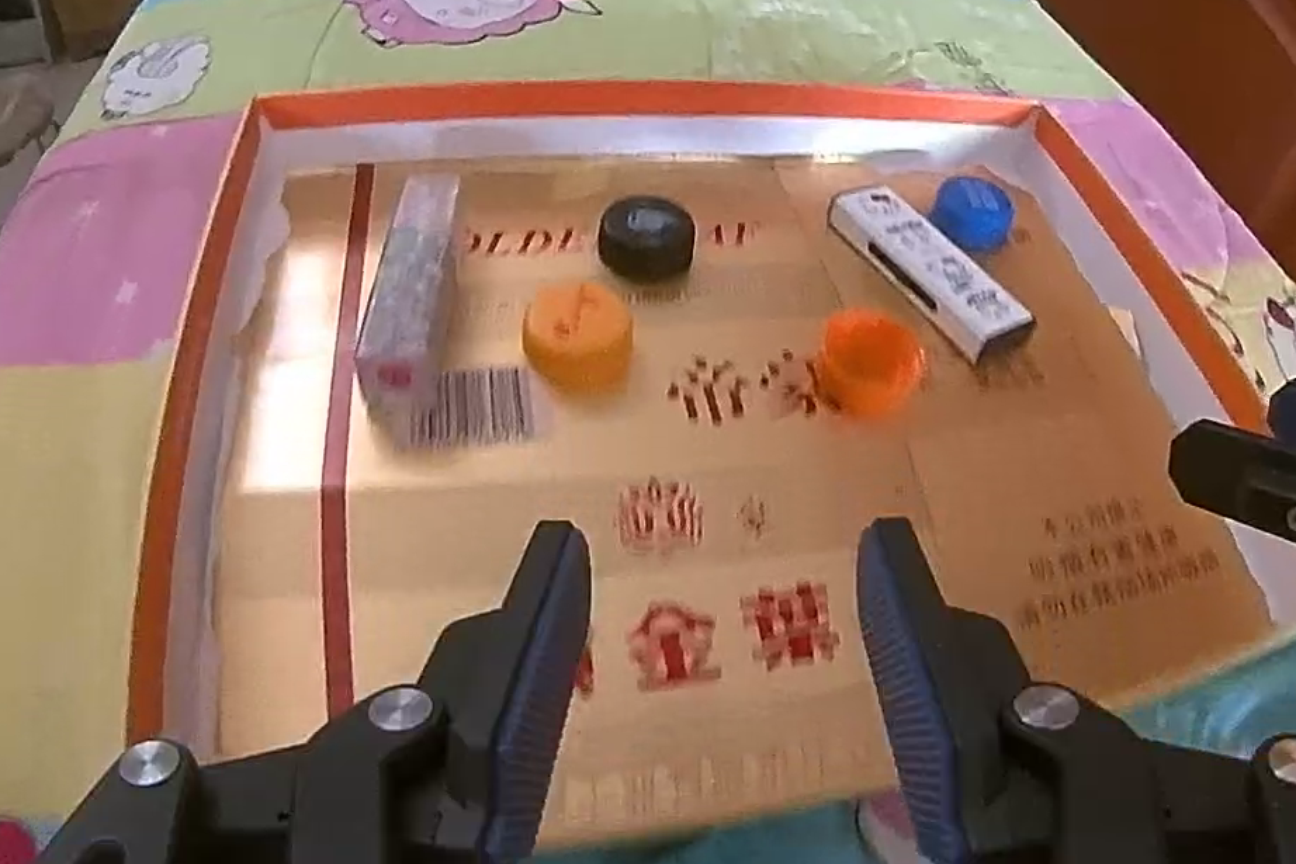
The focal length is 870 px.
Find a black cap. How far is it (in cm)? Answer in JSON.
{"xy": [648, 235], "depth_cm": 25.8}
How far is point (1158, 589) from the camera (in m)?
0.213
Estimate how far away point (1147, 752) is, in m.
0.068
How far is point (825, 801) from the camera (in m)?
0.163
